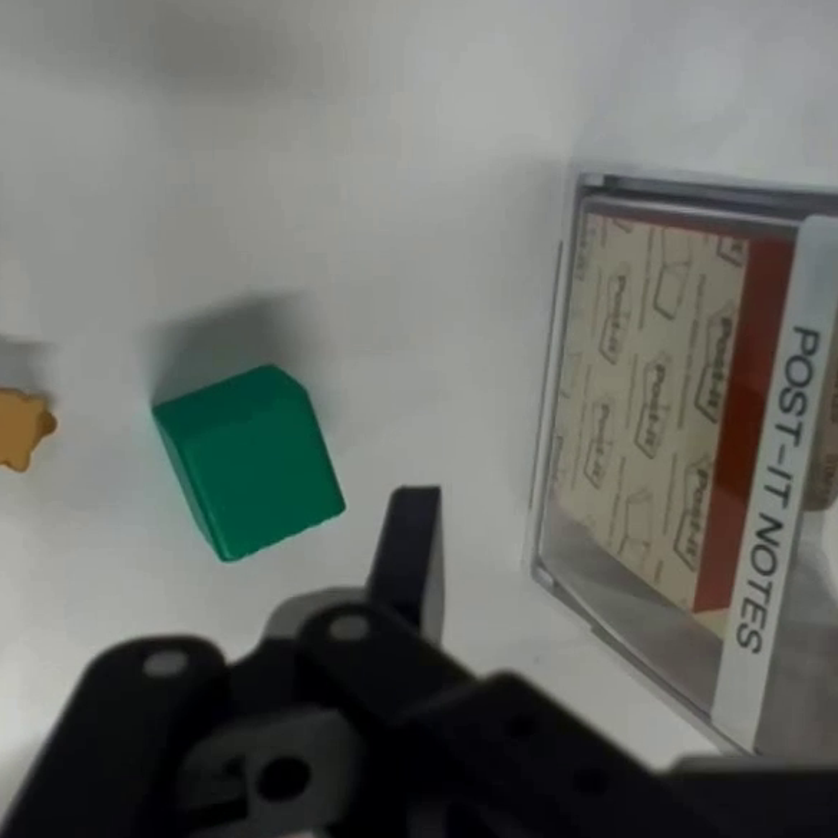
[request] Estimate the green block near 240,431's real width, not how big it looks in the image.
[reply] About 0.031m.
